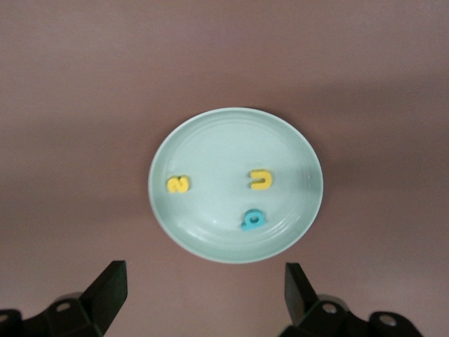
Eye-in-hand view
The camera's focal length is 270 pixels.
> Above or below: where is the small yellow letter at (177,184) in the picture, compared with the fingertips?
In the picture, the small yellow letter at (177,184) is above the fingertips.
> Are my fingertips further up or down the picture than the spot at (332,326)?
In the picture, the fingertips appear further up.
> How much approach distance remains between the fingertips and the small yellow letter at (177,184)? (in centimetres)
16.4 cm.
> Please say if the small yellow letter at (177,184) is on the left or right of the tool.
Going by the photo, left.
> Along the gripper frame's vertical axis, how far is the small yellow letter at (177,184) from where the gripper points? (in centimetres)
2.4 cm up.
